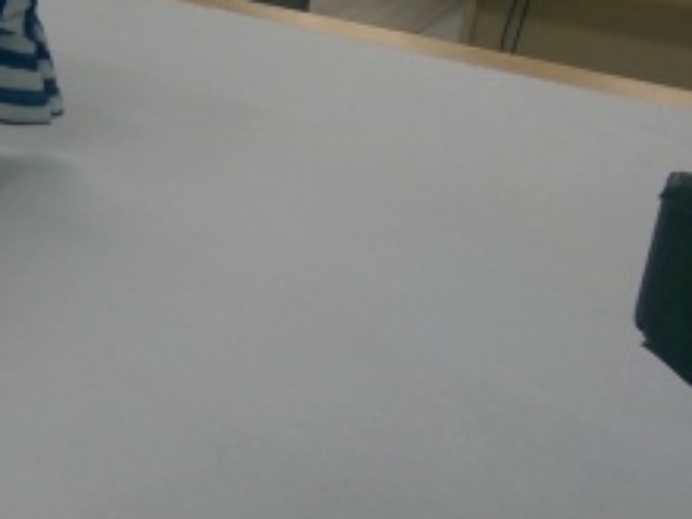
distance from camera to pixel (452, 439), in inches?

7.5 in

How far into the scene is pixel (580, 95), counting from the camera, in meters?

0.414 m

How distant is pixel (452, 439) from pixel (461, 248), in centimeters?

9.3 cm

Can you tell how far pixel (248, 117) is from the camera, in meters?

0.342 m

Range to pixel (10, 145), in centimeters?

29.1 cm

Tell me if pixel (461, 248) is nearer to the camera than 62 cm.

Yes

